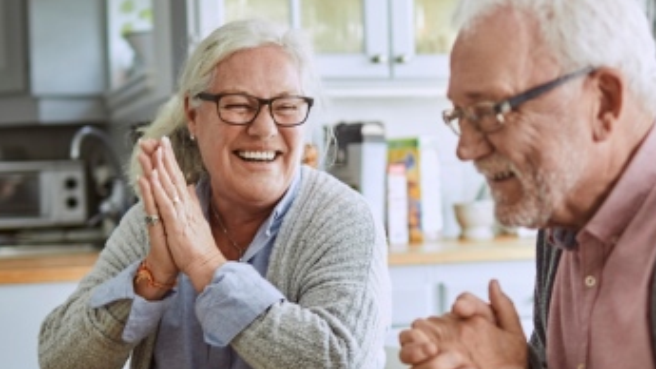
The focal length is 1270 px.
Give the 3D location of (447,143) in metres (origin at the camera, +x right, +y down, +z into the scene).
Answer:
(0.40, -0.14, 4.23)

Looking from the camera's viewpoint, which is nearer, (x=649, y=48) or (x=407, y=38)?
(x=649, y=48)

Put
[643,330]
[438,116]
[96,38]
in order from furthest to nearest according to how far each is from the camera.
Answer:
[96,38]
[438,116]
[643,330]

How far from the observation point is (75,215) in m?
5.78

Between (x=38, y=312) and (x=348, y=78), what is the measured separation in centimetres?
118

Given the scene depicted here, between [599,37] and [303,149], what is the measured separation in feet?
2.94

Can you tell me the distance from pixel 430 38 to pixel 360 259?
84.0 inches

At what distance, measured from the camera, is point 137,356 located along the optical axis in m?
2.06

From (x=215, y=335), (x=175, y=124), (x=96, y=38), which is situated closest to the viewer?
(x=215, y=335)

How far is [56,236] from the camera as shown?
5378 millimetres

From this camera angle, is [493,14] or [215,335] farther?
[215,335]

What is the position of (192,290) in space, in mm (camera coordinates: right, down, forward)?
(-219, 172, 2069)

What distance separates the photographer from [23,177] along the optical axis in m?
5.75

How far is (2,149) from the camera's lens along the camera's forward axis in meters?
6.09

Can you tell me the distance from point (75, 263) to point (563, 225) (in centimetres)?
229

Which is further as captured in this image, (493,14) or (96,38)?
(96,38)

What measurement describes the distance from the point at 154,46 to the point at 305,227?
7.92ft

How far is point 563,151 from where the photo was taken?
1.36m

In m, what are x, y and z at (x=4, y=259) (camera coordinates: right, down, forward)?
(-0.98, 0.23, 3.89)

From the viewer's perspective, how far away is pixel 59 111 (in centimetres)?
566

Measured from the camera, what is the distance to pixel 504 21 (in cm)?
136

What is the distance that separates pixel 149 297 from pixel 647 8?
2449mm

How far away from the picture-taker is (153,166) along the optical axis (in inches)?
79.9
